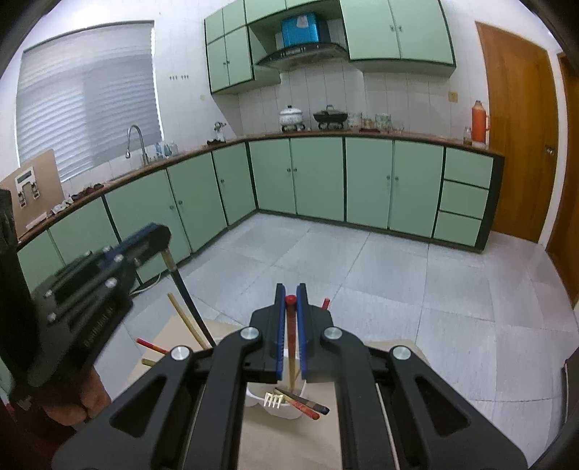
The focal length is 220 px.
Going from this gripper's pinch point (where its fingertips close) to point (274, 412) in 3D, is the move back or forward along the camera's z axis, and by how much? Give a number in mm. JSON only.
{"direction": "forward", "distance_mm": 135}

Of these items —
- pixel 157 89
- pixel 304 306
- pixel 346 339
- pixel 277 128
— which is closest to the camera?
pixel 346 339

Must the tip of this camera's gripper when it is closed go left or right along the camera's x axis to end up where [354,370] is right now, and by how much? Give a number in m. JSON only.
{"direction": "right", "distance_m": 0.019}

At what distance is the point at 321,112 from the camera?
5.371 feet

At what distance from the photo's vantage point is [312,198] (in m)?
1.87

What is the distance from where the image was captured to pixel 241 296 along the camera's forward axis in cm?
125.3

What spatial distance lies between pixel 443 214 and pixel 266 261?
132.2 cm

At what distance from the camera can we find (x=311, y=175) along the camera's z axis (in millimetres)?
1766

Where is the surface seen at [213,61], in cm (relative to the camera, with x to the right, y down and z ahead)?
(-81.7, -186.7, 170.7)

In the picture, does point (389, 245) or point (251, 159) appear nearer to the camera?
point (389, 245)

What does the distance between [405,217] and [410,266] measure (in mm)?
407

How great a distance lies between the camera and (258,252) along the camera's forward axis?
1638mm

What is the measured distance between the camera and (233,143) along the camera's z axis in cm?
179.8

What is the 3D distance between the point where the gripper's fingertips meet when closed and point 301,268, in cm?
130.8

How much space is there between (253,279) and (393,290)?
2.811 feet

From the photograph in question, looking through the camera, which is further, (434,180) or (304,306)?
(434,180)

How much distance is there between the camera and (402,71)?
51.21 inches

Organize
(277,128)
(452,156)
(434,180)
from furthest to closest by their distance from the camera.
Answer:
(277,128) → (434,180) → (452,156)

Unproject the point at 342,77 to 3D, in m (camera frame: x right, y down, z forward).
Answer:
(0.488, -1.481, 1.639)

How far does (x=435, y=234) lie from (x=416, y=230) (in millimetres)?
160

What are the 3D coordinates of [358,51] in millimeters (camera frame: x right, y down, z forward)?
(489, -1324, 1117)

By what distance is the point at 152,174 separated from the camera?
3.987ft

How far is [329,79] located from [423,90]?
88.8 centimetres

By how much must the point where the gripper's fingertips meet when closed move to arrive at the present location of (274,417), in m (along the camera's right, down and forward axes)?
(-0.027, 0.262, 0.145)

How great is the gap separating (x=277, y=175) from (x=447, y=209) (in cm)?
144.3

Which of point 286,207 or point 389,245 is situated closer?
point 389,245

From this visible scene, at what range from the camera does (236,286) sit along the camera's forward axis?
1.32 meters
